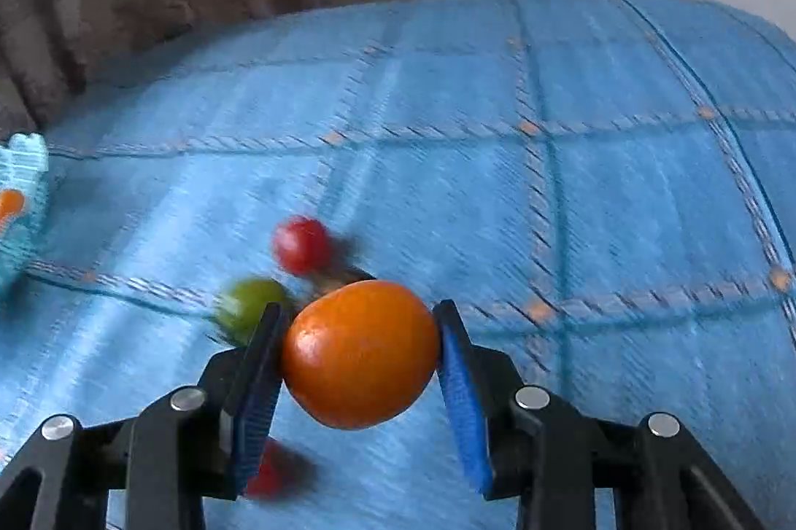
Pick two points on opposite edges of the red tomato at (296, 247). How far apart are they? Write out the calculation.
Physical size ~ 2.8 cm
Opposite edges: (275, 258), (328, 232)
Size in the image = sqrt((328 - 275)**2 + (258 - 232)**2) = 59 px
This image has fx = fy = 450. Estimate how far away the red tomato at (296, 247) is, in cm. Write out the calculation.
Distance = focal length * physical size / size in the image = 450 * 2.8 / 59 = 21.4 cm
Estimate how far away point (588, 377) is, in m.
0.149
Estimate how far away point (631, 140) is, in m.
0.234
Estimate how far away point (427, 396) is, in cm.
16.2
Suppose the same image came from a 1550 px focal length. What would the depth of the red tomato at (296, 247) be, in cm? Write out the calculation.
Distance = focal length * physical size / size in the image = 1550 * 2.8 / 59 = 73.6 cm
